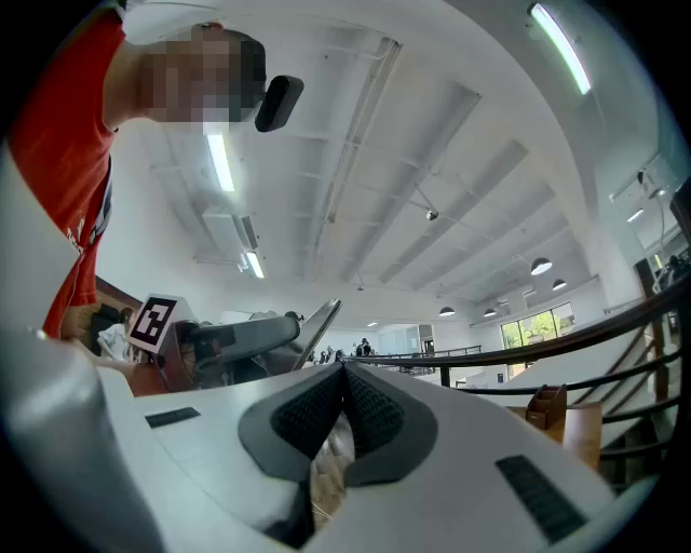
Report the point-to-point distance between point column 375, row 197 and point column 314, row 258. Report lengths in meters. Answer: About 2.08 m
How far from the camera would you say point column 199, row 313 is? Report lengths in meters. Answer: About 3.16 m
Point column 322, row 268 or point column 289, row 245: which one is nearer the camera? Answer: Point column 289, row 245
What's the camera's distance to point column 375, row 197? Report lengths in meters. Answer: About 2.80 m
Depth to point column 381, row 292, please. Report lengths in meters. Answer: About 5.87 m
